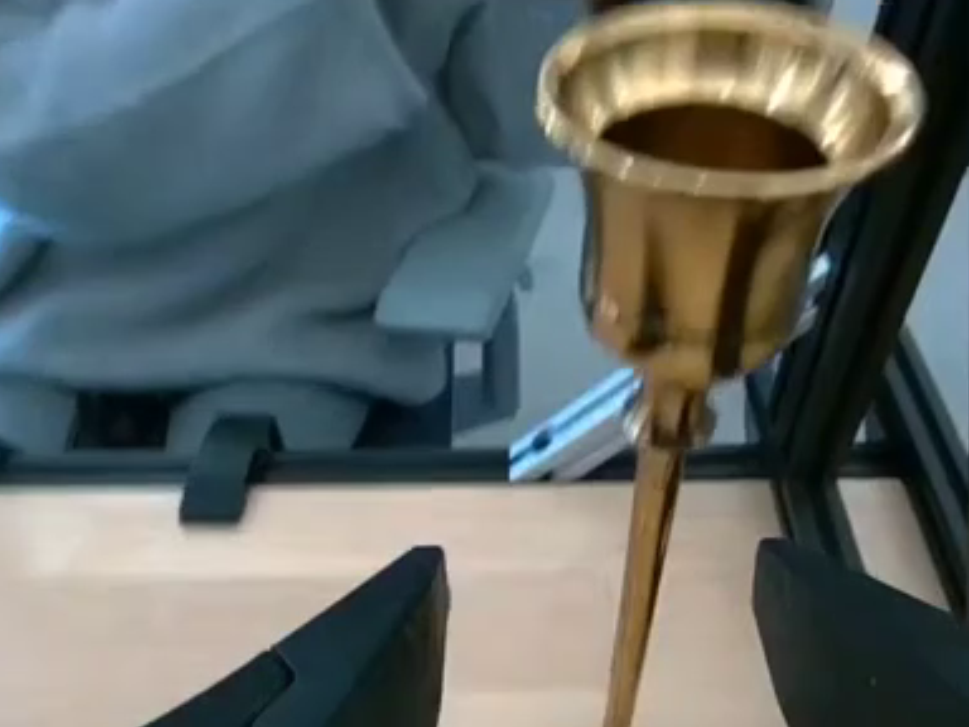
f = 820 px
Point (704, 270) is 0.23 metres above the table.
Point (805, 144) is 0.23 metres above the table.
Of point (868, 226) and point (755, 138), point (868, 226) is lower.
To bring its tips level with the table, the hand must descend 0.19 metres.
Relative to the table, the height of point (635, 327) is 0.22 metres.
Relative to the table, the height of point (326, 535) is 0.00 metres.
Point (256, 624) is 0.00 metres above the table.
